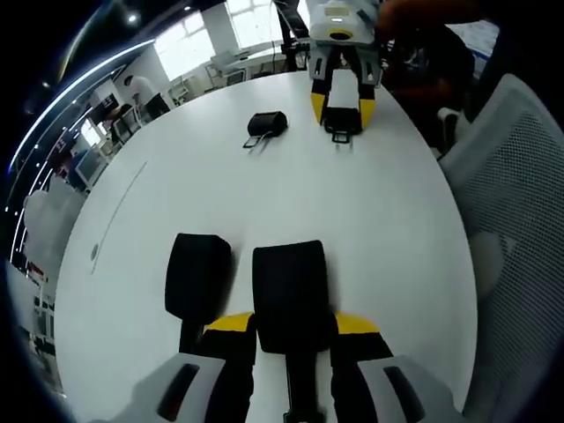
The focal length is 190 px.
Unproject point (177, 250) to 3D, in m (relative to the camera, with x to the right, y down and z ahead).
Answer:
(-0.099, 0.023, 0.141)

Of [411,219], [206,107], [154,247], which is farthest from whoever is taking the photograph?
[206,107]

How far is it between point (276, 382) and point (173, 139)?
481 millimetres

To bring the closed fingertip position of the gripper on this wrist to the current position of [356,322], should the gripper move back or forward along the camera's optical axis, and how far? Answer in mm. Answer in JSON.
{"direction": "back", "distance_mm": 28}

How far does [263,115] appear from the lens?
24.2 centimetres

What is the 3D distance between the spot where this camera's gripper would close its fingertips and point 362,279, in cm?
5.6

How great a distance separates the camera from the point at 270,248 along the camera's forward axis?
11.6 centimetres

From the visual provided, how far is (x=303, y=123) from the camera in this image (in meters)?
0.251

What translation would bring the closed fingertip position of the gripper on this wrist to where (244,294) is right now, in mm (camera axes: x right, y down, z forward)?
(-41, -1, 26)

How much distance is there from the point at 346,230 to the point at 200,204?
0.166m

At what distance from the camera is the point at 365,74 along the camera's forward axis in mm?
172

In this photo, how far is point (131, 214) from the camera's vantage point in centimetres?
23.3

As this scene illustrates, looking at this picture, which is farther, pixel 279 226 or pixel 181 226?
pixel 181 226

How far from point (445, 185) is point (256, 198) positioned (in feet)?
0.707

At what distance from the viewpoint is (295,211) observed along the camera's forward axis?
173 millimetres

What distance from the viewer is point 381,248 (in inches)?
5.52

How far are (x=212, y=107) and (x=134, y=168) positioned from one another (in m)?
0.261

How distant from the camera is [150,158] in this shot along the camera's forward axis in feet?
1.076

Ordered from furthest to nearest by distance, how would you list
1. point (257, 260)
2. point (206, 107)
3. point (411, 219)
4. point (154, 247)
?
point (206, 107)
point (154, 247)
point (411, 219)
point (257, 260)

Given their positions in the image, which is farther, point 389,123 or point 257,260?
point 389,123

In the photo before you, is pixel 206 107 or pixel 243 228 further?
pixel 206 107

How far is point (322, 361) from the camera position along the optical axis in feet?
0.345

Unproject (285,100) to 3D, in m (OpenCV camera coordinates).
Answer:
(-0.012, -0.248, 0.316)

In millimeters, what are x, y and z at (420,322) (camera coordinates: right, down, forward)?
(100, 75, 103)

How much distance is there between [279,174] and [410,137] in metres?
0.194

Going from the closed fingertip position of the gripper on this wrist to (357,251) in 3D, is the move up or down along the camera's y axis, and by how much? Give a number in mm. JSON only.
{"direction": "up", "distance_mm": 37}

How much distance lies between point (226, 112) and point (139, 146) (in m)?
0.360
